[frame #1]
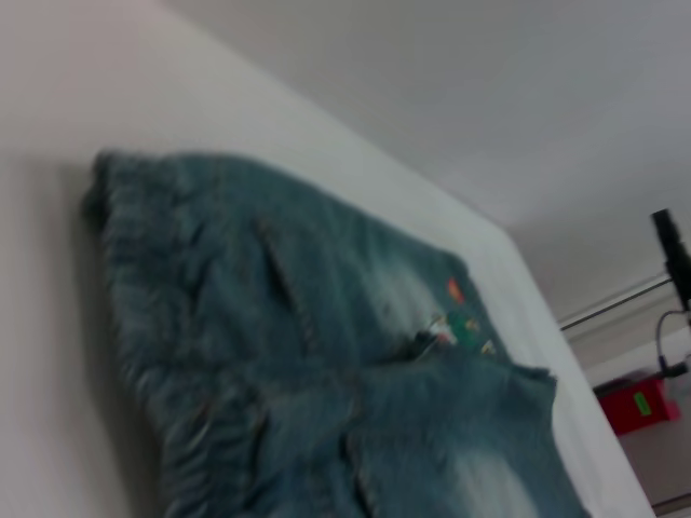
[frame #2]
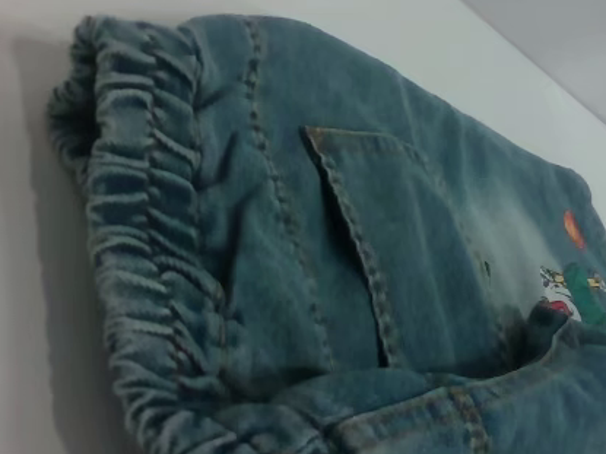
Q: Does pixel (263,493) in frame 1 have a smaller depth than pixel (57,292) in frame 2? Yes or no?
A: No
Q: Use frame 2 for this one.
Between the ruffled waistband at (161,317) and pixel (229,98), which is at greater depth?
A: Pixel (229,98)
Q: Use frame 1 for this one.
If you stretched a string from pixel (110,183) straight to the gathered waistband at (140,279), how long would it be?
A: 50 mm
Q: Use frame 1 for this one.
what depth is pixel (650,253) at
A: 1301 mm
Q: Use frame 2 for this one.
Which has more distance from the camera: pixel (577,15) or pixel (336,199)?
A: Pixel (577,15)
